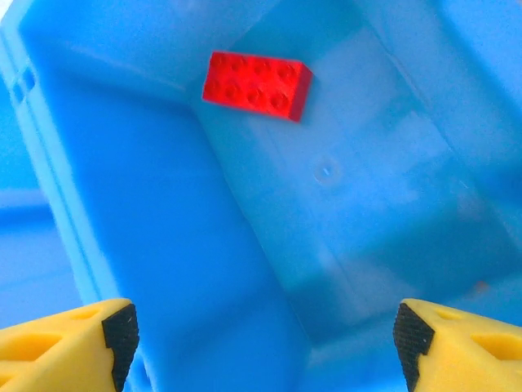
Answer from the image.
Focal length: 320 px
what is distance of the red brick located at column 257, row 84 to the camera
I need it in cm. Looks like 18.8 cm.
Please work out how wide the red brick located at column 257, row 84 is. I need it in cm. Approximately 3.3 cm.
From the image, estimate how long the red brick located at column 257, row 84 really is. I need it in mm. Roughly 65 mm at its longest.
